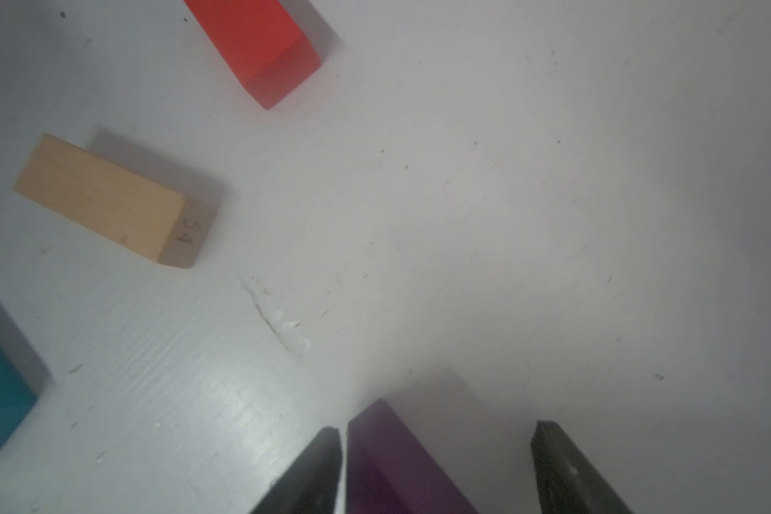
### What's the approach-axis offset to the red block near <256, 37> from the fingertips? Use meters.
0.072 meters

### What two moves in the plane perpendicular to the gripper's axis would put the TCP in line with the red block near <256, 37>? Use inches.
2.3 inches to the left; 4.0 inches up

